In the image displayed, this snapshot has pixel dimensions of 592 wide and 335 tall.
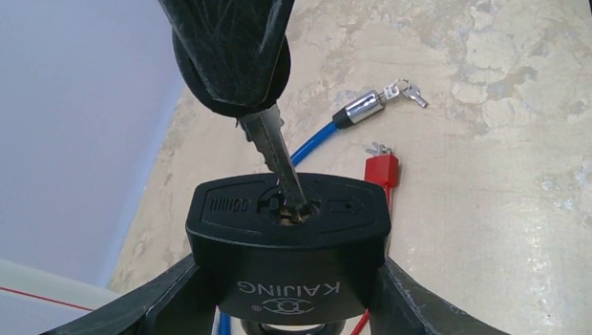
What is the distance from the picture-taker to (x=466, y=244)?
0.344 meters

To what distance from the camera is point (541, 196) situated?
327 millimetres

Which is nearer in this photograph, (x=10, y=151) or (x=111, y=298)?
(x=111, y=298)

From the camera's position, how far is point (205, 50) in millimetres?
89

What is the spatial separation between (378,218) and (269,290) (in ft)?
0.122

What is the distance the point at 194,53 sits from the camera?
9.0 centimetres

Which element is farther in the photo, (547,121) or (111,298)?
(111,298)

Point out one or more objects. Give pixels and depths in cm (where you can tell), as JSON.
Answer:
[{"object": "silver key", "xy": [277, 151], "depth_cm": 10.7}, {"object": "black padlock", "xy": [290, 246], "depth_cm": 10.5}, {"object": "red tag", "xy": [381, 167], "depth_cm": 42.0}, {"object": "shackle", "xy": [285, 334]}]

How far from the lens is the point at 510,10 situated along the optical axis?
1.461 ft

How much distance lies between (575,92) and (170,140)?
25.87 inches

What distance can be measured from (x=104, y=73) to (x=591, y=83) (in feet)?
2.501

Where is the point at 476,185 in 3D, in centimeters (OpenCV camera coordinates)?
(16.5, 1.7, 36.6)

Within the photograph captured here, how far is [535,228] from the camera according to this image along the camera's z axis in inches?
12.47

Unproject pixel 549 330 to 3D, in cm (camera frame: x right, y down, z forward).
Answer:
(18.1, 11.6, 27.6)

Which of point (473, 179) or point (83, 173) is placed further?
point (83, 173)

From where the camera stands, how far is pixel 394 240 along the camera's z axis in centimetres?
39.1

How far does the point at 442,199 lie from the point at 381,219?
0.293 m

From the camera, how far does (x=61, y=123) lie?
2.328ft
